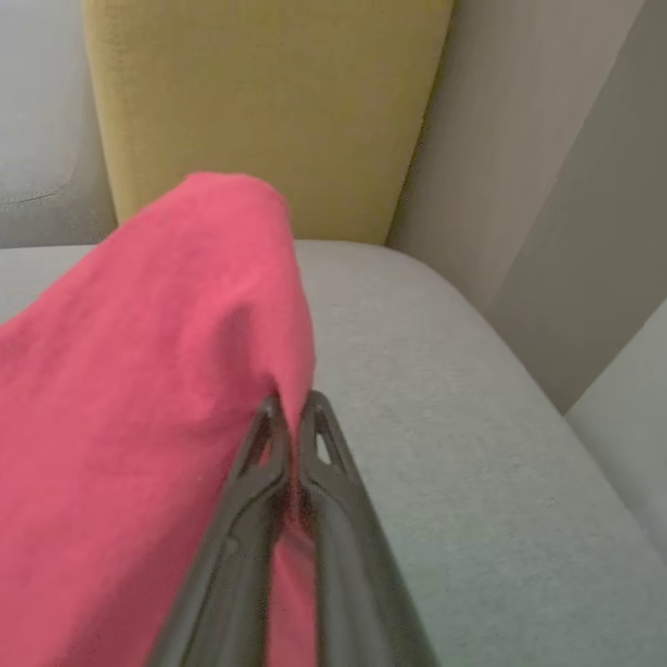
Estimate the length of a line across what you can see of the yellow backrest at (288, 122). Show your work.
Physical span ~ 31.2 cm
Endpoints: (98, 122), (424, 122)
Apparent span = 424 - 98 = 326 px
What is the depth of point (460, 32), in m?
0.392
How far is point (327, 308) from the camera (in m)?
0.329
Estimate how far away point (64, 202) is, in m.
0.485
